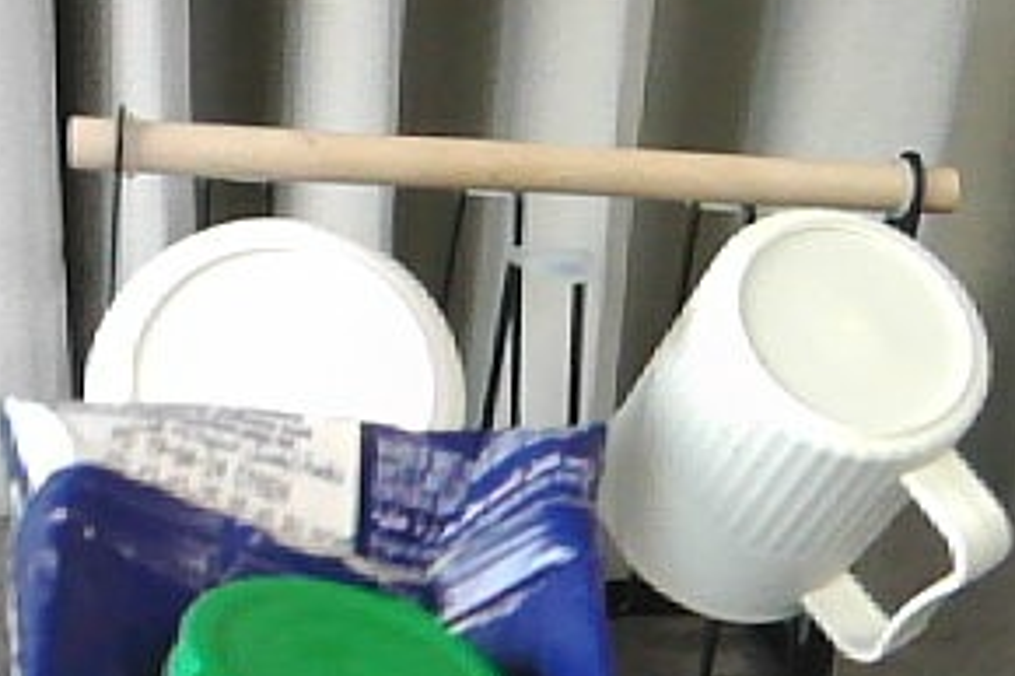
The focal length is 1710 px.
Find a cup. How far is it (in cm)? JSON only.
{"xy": [817, 383], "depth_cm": 41.7}
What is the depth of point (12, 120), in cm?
57.1
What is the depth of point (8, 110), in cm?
56.9
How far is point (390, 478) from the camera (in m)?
0.184
